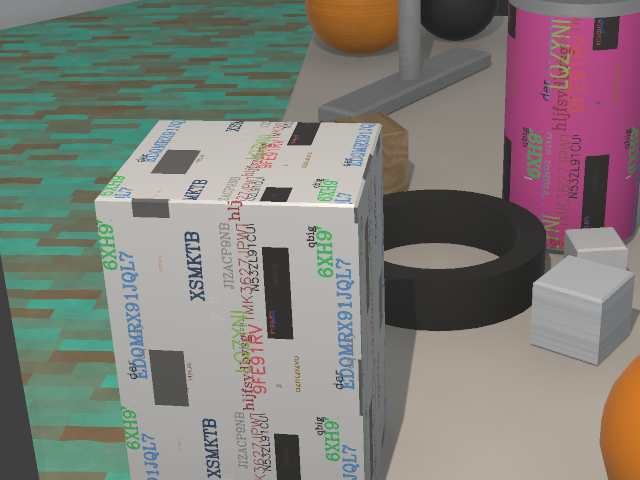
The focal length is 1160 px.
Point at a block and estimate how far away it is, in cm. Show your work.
Position in the image: (582, 309)
Edge pixels: (568, 356), (593, 262)
Apparent size = √((593 - 568)² + (356 - 262)²) = 97 px
Physical size ≈ 4.1 cm
Depth = focal length · physical size / apparent size = 1160 · 4.1 / 97 = 49.0 cm
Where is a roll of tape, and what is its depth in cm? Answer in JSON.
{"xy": [462, 287], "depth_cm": 48.9}
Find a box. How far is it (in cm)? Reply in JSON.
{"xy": [249, 300], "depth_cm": 34.1}
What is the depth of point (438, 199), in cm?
56.6
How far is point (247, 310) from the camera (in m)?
0.343
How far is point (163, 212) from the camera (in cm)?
33.3
